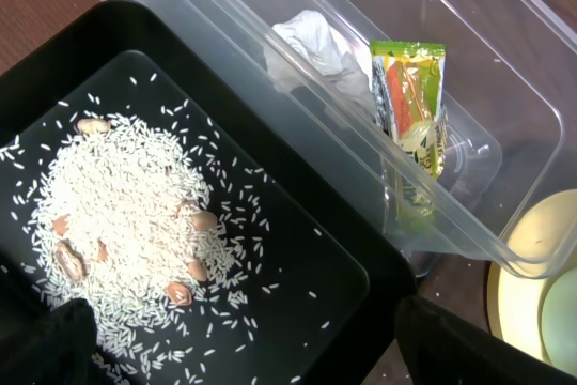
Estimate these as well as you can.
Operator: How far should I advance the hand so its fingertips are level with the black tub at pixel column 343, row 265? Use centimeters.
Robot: 13.0 cm.
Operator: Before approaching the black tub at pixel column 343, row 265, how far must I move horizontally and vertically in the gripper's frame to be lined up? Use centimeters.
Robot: Right: 7.2 cm, down: 8.3 cm.
